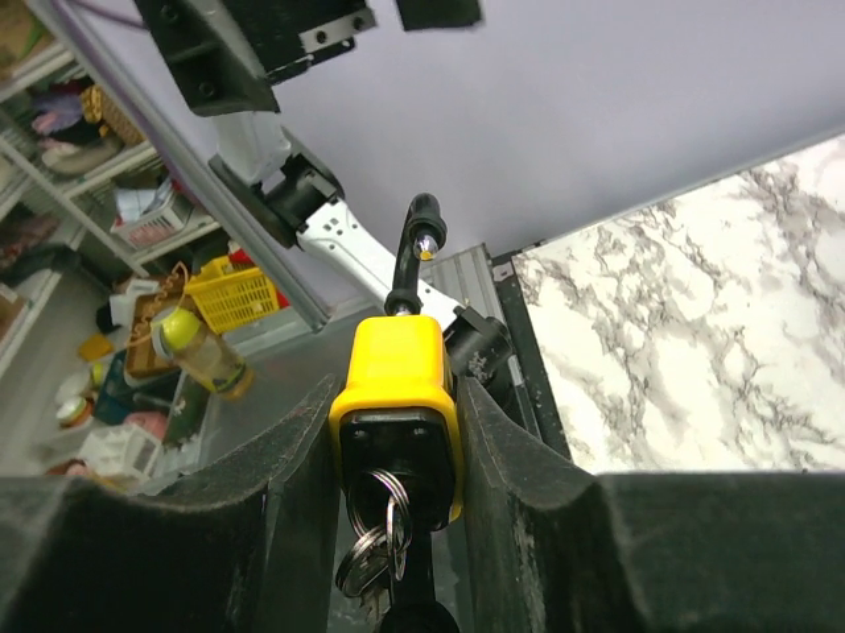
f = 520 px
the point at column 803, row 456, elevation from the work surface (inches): 0.0
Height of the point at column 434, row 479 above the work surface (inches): 16.8
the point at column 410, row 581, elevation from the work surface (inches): 16.4
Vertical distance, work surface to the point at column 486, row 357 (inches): 4.7
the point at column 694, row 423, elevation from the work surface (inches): 0.0
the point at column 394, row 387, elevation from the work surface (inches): 17.5
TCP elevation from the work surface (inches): 16.3
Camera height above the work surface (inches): 20.7
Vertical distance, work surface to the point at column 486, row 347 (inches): 5.0
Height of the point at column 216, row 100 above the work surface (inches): 18.5
